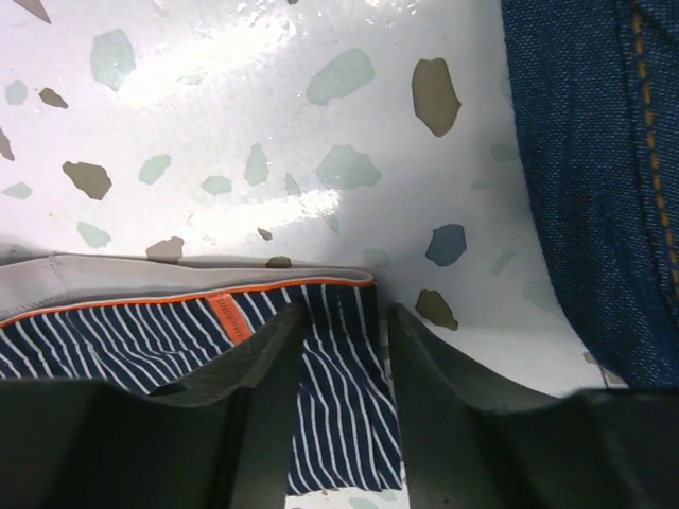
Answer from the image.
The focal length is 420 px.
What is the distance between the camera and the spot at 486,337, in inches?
Looks like 5.9 inches.
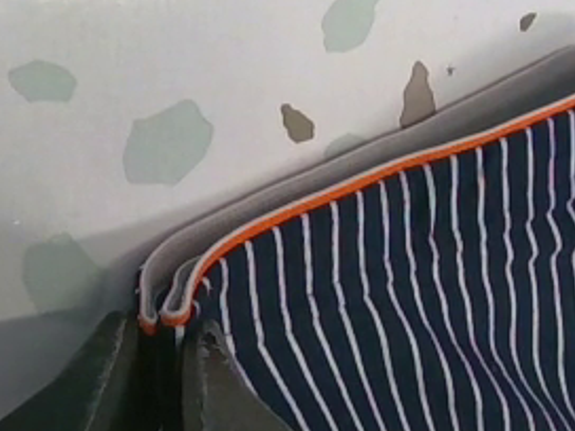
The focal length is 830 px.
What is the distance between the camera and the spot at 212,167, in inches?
Looks like 6.2 inches.
